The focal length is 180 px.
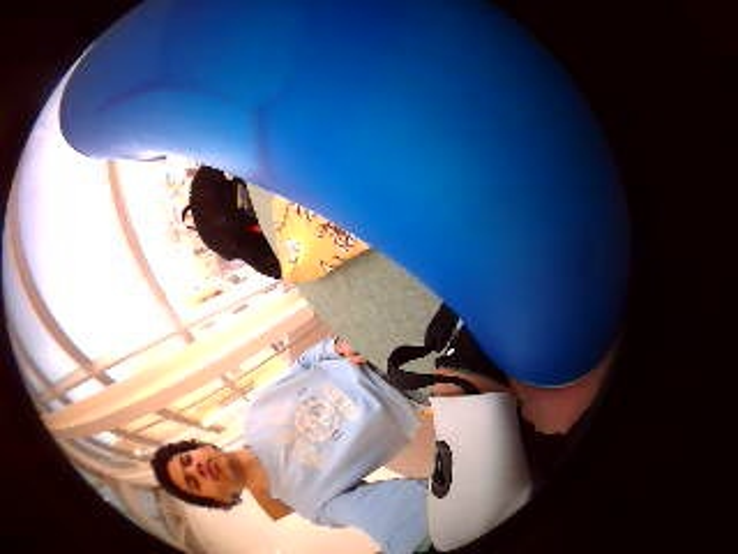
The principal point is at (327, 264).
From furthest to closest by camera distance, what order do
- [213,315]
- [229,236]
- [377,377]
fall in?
[213,315] → [229,236] → [377,377]

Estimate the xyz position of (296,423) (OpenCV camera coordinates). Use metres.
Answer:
(-0.089, 0.459, 0.399)

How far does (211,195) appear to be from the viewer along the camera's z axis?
557 millimetres

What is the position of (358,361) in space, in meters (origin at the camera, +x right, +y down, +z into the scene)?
(0.087, 0.269, 0.456)

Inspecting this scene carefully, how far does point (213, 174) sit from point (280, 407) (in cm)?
85.5

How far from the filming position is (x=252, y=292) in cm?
188.5

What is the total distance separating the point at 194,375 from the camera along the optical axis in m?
1.011

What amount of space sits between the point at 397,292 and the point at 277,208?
0.226 m

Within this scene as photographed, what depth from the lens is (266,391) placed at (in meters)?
0.537

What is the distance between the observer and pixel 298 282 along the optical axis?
0.323 m

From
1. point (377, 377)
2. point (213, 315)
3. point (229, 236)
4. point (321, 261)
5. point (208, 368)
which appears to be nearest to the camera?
point (321, 261)

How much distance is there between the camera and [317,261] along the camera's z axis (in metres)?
0.256

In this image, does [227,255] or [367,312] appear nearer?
[367,312]

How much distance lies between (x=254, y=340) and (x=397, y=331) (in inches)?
57.55

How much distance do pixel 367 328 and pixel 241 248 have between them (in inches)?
22.48

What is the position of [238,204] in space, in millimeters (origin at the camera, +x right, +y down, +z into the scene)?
(-321, -220, 587)

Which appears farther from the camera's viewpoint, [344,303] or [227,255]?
[227,255]

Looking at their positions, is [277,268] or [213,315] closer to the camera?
[277,268]

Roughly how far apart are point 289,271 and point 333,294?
0.086m

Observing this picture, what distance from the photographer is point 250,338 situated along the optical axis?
4.492ft

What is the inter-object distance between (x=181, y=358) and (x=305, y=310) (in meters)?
1.218

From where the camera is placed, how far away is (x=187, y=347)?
1.142m

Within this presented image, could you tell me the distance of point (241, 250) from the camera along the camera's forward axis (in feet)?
2.159
